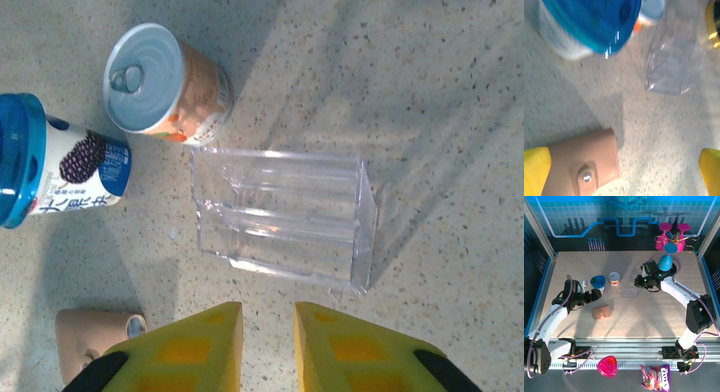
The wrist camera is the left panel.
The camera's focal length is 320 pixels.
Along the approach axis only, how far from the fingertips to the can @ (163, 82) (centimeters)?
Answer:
about 15.6 cm
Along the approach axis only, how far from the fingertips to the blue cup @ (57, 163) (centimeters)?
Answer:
about 15.4 cm
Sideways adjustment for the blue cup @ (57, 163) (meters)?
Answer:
0.155 m left
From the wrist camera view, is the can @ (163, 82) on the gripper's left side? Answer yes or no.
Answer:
yes
